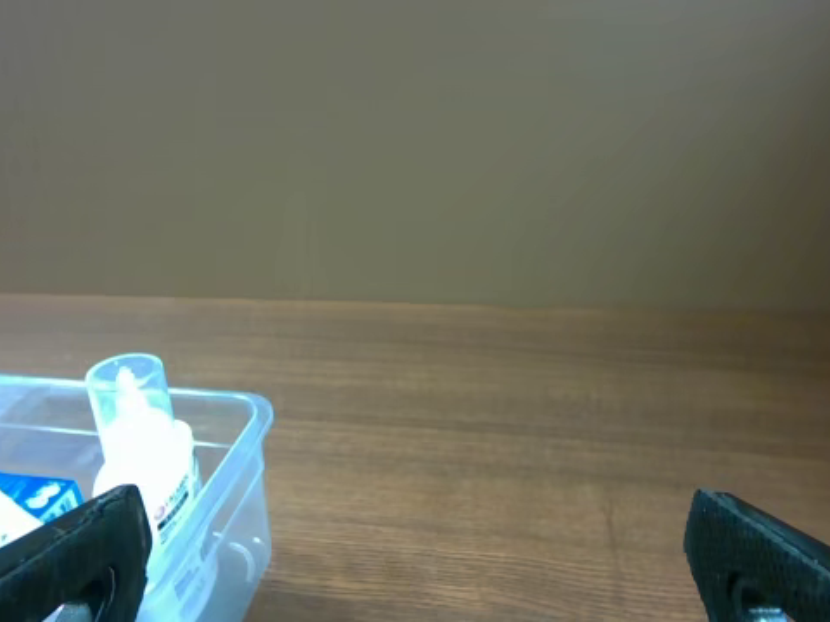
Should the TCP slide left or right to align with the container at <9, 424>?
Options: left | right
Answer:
left
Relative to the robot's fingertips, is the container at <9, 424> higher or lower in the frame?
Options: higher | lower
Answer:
higher
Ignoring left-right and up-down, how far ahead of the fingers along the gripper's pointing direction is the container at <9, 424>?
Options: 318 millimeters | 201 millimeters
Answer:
201 millimeters
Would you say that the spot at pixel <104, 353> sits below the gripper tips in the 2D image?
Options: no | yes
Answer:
no
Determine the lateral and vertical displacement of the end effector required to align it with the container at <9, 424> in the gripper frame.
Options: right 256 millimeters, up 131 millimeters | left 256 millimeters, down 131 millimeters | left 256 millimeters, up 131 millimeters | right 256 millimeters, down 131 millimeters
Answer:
left 256 millimeters, down 131 millimeters
